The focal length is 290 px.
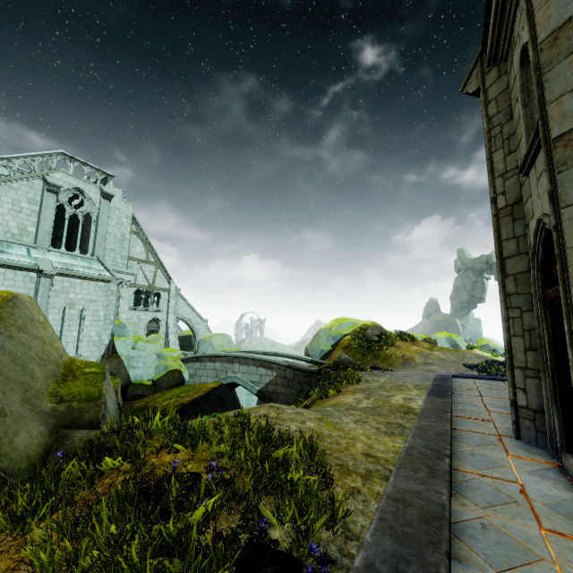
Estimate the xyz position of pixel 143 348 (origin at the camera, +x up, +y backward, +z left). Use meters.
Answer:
(-4.51, -20.77, 10.35)

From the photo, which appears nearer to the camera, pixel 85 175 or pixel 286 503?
pixel 286 503

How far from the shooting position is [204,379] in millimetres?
20203

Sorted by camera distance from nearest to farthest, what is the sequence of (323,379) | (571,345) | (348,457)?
(571,345) < (348,457) < (323,379)

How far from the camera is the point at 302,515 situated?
10.2 feet

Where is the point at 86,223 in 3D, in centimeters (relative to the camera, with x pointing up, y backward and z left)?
(489, -2219, 1550)

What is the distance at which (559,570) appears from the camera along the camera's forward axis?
257 centimetres

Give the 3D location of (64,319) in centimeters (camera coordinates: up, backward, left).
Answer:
(-200, -1752, 1355)

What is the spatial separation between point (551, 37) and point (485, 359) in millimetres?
21949

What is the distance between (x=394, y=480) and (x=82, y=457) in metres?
4.72

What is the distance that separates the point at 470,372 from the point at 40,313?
18876 mm

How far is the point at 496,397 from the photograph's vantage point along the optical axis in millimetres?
9523

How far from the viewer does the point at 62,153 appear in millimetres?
18672

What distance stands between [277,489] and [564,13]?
20.3 feet

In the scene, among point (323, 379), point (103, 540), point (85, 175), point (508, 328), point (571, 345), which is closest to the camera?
point (103, 540)

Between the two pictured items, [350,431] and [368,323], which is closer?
[350,431]

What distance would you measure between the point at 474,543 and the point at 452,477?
147cm

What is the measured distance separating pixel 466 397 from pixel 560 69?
937 centimetres

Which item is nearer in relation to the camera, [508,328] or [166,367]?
[508,328]

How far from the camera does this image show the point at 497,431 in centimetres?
616

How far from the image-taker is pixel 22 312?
6898 mm

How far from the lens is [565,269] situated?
3051 millimetres

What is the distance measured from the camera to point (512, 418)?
19.5 feet
